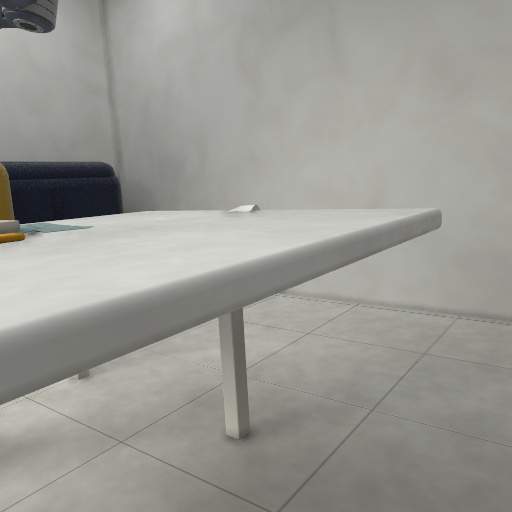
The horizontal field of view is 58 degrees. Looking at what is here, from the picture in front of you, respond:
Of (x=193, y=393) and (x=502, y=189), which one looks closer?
(x=193, y=393)

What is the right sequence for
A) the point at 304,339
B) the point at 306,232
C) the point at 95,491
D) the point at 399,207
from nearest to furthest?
the point at 306,232 → the point at 95,491 → the point at 304,339 → the point at 399,207

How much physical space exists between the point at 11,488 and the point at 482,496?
125.3cm

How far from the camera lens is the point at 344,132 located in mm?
2818

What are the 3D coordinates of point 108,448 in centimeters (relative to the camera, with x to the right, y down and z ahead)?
(-46.5, 60.7, 144.1)

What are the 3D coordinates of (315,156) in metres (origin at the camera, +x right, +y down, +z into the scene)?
(0.386, -0.645, 2.962)

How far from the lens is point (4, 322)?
305mm

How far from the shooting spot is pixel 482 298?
98.37 inches

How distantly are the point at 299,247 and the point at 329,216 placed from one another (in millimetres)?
448

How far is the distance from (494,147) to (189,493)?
2.160m

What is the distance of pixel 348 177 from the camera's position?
9.350 ft

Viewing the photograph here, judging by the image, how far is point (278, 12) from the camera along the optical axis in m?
2.955

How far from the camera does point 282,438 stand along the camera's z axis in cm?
144.5

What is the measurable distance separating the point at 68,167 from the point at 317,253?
327.2 cm

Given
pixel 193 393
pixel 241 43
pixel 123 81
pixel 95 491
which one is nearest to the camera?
pixel 95 491

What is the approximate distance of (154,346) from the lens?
2.344 metres

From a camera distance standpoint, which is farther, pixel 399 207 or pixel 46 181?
pixel 46 181

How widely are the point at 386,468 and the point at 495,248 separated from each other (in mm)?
1595

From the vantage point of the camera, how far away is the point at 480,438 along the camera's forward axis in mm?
1387

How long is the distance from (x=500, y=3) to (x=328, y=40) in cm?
93.7

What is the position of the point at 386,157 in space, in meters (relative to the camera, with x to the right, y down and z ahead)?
(0.768, -0.579, 2.688)

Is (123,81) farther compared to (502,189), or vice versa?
(123,81)

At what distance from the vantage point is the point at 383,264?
110.43 inches
